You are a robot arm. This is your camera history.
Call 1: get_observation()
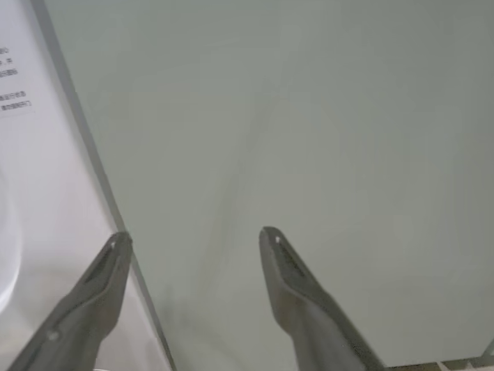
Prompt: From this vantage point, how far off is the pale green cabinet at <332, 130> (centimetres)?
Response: 22.8 cm

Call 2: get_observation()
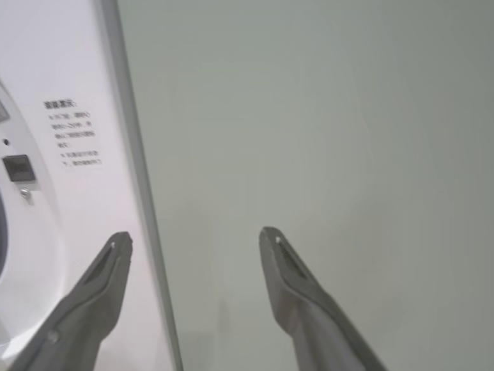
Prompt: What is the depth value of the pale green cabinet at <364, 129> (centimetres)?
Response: 20.8 cm

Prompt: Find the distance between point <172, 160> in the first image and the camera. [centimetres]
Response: 22.1 cm

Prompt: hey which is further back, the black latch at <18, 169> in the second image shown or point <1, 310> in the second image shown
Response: point <1, 310> in the second image shown

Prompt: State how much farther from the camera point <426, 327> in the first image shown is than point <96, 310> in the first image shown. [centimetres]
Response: 31.7 cm

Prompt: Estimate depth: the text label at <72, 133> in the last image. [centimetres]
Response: 19.4 cm

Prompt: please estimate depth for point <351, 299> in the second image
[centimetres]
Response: 27.4 cm

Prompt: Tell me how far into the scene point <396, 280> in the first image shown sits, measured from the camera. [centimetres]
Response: 32.9 cm

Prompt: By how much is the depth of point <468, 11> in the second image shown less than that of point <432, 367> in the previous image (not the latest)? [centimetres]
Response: 34.5 cm

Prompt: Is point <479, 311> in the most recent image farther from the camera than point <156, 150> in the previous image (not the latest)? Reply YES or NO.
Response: YES

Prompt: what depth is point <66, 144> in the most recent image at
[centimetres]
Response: 19.7 cm

